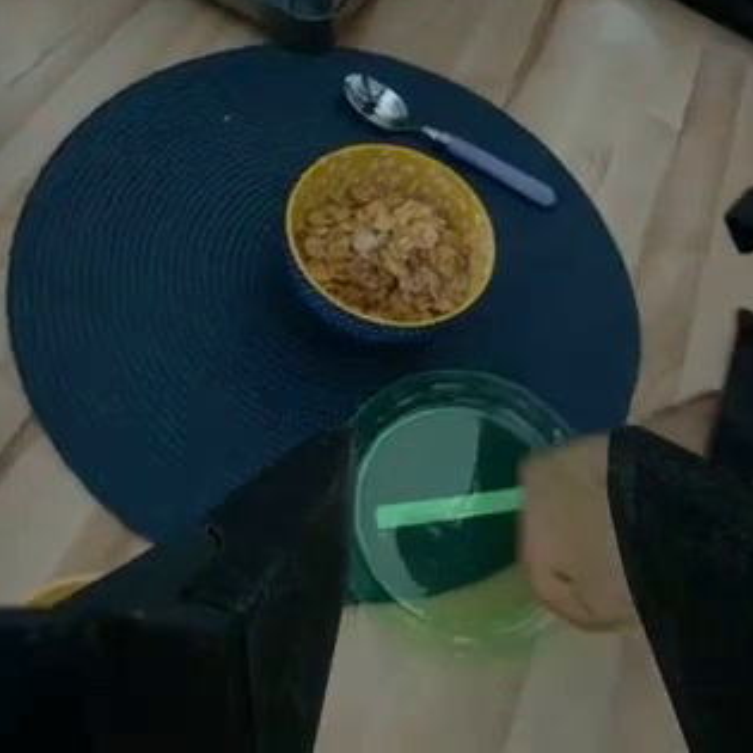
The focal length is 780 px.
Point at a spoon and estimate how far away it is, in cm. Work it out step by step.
Position in the image: (376, 99)
Opposite edges: (344, 84), (549, 207)
Span in pixels = √((549 − 344)² + (207 − 84)²) = 239 px
True span ≈ 16.7 cm
Distance from the camera = focal length × true span ÷ span in pixels = 780 × 16.7 ÷ 239 = 54.5 cm
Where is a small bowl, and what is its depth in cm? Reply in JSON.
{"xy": [386, 166], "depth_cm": 46.5}
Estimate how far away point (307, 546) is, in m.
0.076
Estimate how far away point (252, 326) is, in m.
0.446
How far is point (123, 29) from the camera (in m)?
0.522
